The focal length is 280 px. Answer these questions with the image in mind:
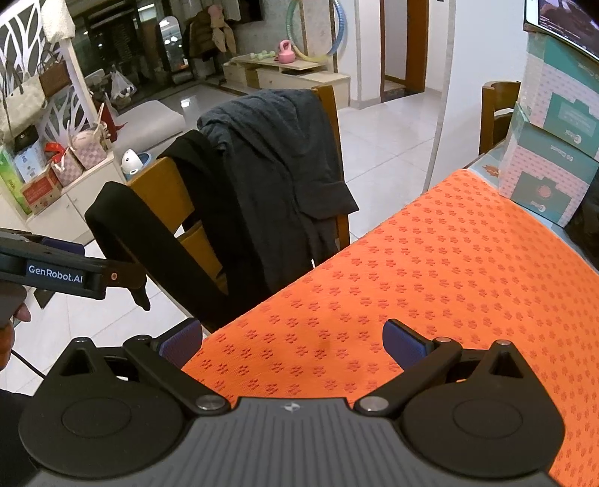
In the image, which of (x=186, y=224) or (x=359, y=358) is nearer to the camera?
(x=359, y=358)

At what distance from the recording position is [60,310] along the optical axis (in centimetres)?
114.4

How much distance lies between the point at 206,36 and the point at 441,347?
5.248 m

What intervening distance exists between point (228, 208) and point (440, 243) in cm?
31.2

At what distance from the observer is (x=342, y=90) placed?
8.277ft

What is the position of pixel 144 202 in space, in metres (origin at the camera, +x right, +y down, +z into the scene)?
(-0.185, -0.069, 0.314)

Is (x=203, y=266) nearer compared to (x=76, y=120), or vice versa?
(x=203, y=266)

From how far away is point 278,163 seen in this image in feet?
1.429

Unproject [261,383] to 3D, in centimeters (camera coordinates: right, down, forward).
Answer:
(-3.0, 12.8, 25.9)

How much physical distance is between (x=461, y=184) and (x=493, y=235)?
12.0 cm

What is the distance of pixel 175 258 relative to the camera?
0.353m

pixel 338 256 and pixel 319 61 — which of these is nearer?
pixel 338 256

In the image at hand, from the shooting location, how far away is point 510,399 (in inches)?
1.79

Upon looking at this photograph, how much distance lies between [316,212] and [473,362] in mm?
459

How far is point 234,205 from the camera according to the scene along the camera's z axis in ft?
1.379

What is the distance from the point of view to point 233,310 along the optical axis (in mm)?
491

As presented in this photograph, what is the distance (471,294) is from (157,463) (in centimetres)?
34.7

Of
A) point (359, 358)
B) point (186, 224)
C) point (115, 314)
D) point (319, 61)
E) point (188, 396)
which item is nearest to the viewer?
point (188, 396)

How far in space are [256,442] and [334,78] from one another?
3.036 metres

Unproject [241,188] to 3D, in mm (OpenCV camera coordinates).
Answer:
(-77, -106, 423)

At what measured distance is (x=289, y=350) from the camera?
0.913 feet

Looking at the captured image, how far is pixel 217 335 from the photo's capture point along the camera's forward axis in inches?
11.76

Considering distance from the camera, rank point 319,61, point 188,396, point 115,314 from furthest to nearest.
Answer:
point 319,61 > point 115,314 > point 188,396
